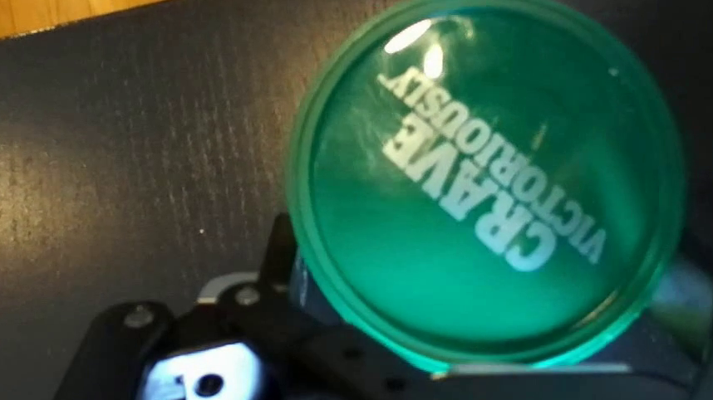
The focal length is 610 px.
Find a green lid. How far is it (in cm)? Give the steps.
Position in the image: (488, 178)
Endpoints: (288, 187), (683, 169)
Apparent span = √((683 - 288)² + (187 - 169)²) = 395 px
Physical span ≈ 8.7 cm
Distance from the camera = focal length · physical span / apparent span = 610 · 8.7 / 395 = 13.4 cm
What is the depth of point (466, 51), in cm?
14.0
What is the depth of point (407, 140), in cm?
13.7
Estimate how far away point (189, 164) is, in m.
0.200
